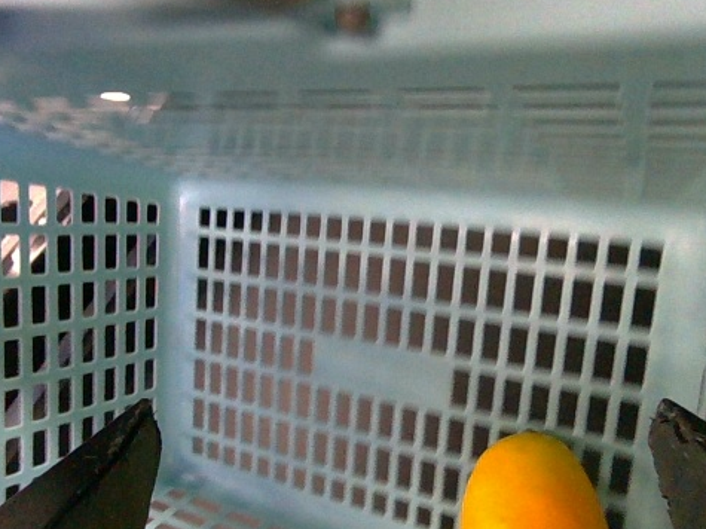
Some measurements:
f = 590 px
**Question:** How far from the camera would you say the surface at x=213, y=239 is? Round it.
**Answer:** 38 cm

**Question:** How far from the camera would you say the surface at x=73, y=352 is? Round it.
**Answer:** 34 cm

**Question:** How far from the camera would you say the surface at x=302, y=398 is? Round it.
**Answer:** 36 cm

**Question:** How far from the camera would you say the surface at x=697, y=104 is? Round it.
**Answer:** 13 cm

